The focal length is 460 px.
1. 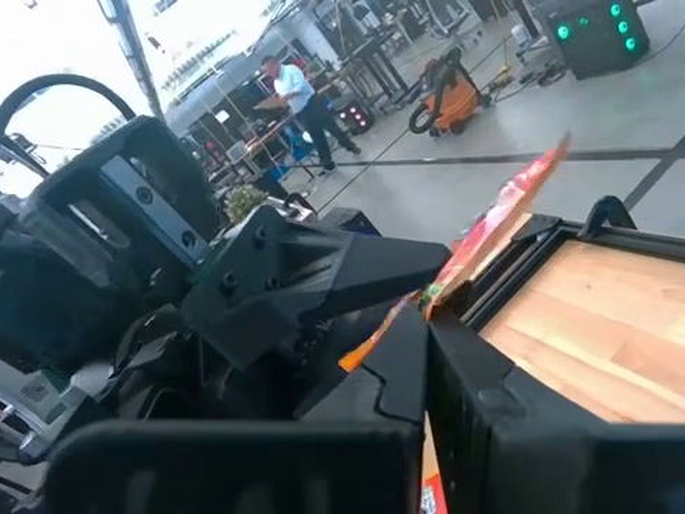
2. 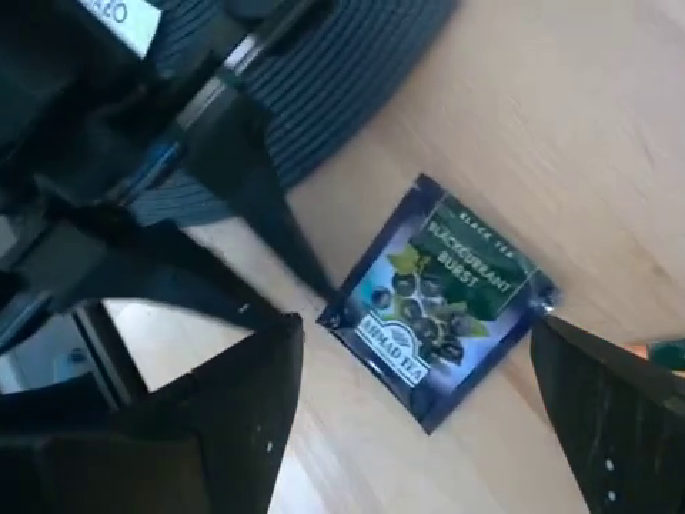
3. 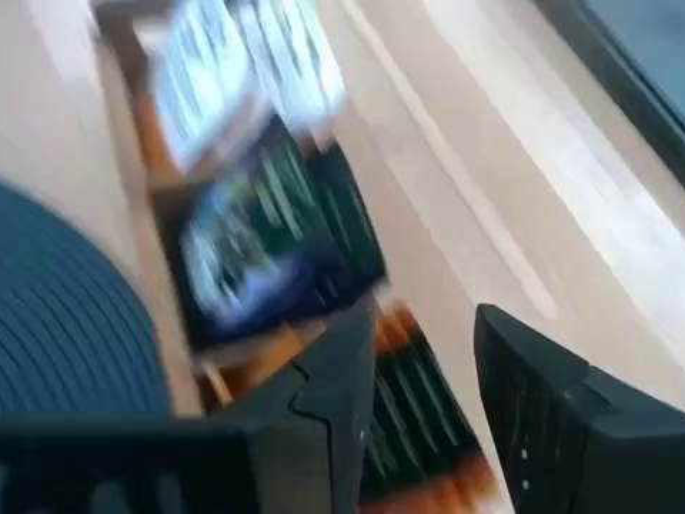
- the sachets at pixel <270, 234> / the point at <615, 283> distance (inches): 8.3
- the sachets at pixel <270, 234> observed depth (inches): 6.8
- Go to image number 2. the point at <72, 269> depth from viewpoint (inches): 5.5
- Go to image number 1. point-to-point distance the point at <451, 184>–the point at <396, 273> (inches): 139.7
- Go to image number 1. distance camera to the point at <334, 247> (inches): 6.5
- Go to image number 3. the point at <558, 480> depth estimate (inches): 2.6
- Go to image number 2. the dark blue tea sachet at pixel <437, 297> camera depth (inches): 6.2
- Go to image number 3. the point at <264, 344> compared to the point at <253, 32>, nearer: point at <264, 344>
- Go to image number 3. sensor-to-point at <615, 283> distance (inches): 10.4
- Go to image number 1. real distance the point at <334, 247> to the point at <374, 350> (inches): 3.4
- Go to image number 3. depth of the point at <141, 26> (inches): 8.0
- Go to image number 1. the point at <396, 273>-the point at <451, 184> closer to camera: point at <396, 273>
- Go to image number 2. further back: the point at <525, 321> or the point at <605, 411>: point at <525, 321>
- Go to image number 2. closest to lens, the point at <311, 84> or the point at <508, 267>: point at <508, 267>
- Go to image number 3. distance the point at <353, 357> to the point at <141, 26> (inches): 7.5
